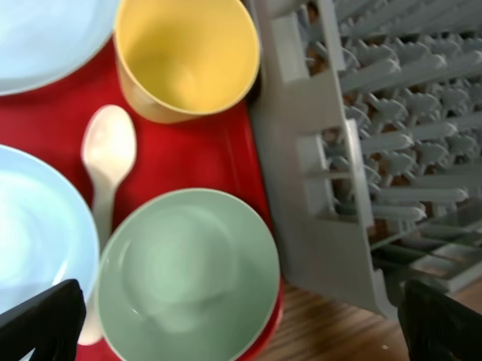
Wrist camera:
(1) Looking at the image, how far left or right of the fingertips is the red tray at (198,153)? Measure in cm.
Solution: Should be 3.5 cm left.
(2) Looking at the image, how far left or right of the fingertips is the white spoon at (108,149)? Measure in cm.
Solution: Should be 9.0 cm left.
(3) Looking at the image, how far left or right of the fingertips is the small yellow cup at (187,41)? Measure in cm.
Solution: Should be 3.8 cm left.
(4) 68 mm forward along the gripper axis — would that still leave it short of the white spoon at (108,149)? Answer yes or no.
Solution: Yes.
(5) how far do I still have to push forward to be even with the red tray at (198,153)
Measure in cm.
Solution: I'd say 16.5 cm.
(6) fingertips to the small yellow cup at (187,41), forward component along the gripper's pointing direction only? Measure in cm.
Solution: Roughly 16.6 cm ahead of the tips.
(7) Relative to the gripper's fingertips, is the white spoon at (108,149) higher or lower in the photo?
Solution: In the photo, the white spoon at (108,149) appears higher than the gripper's fingertips.
